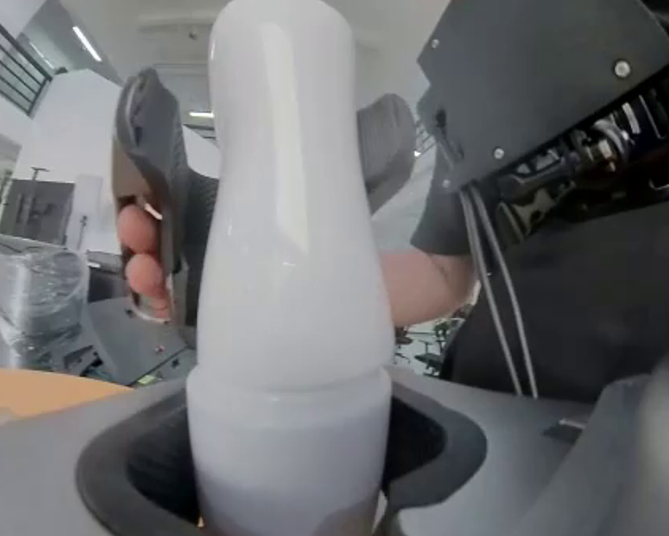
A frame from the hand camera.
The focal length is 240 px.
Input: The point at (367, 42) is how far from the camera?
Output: Around 16.8 ft.
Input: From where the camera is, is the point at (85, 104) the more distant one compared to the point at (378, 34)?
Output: No
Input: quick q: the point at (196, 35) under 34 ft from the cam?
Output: Yes
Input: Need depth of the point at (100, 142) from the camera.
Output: It's roughly 8.4 ft from the lens.
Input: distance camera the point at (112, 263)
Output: About 5.8 ft from the camera.
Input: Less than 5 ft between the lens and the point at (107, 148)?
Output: No
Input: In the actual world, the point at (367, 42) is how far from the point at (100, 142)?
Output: Roughly 23.0 ft in a straight line.
